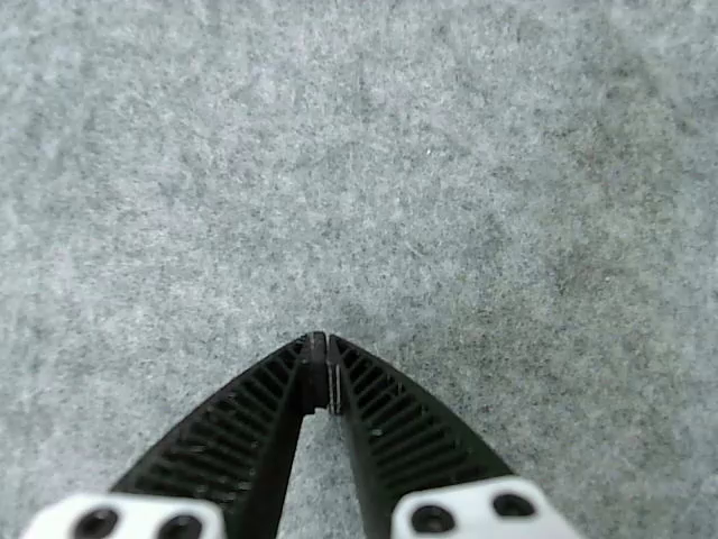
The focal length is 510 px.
Input: Estimate the camera's range to the point at x=127, y=519.
Output: That's 71 millimeters.
Input: How far apart are the point at x=522, y=377 and the point at x=254, y=215 in real space, point to point?
Output: Approximately 102 millimeters.
Input: depth of the point at x=346, y=70
Output: 175 millimeters or so.
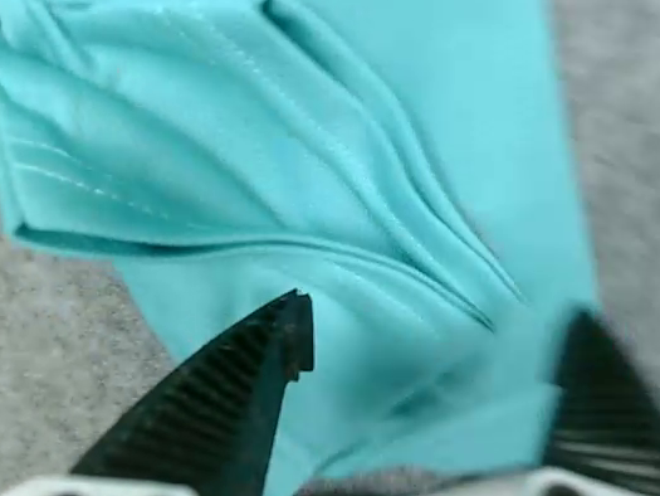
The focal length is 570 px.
Input: Estimate the camera's range to the point at x=446, y=18.
Output: That's 127 millimeters.
Input: How far apart are the point at x=299, y=79 and the point at x=641, y=84 in real space, point to point?
Output: Approximately 80 millimeters.
Input: depth of the point at x=552, y=103
Output: 135 millimeters or so.
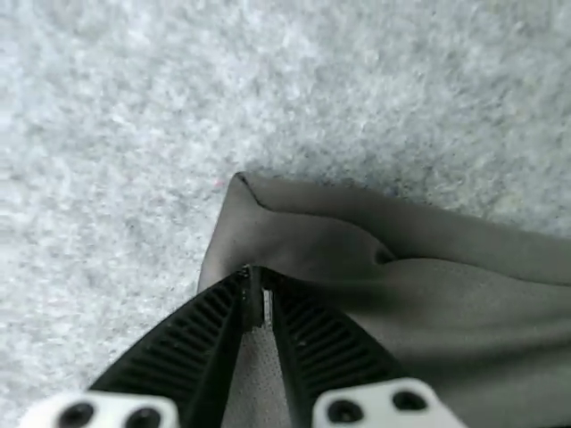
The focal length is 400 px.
Input: Estimate the camera's range to the point at x=272, y=222.
Output: That's 112 millimeters.
Input: How far apart are the point at x=211, y=378 and the point at x=277, y=286 in real space, point to point?
Output: Approximately 35 millimeters.
Input: depth of the point at x=501, y=363
Output: 127 millimeters or so.
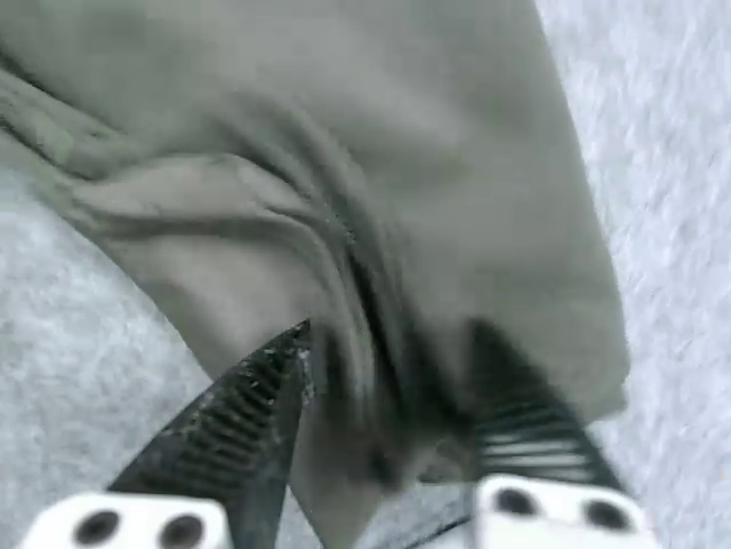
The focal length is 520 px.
Input: Estimate the camera's range to the point at x=404, y=146.
Output: That's 143 millimeters.
Input: How far apart are the point at x=404, y=146 and the point at x=604, y=270 in real space, point to point?
Output: Approximately 74 millimeters.
Input: depth of the point at x=604, y=270
Output: 160 millimeters or so.
